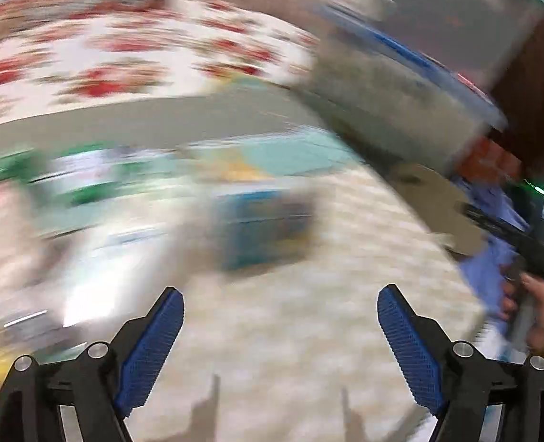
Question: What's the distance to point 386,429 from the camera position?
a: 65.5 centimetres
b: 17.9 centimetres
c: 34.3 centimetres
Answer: b: 17.9 centimetres

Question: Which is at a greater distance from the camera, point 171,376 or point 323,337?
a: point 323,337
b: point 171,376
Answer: a: point 323,337

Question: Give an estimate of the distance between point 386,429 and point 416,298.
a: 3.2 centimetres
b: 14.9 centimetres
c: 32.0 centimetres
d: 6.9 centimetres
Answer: b: 14.9 centimetres

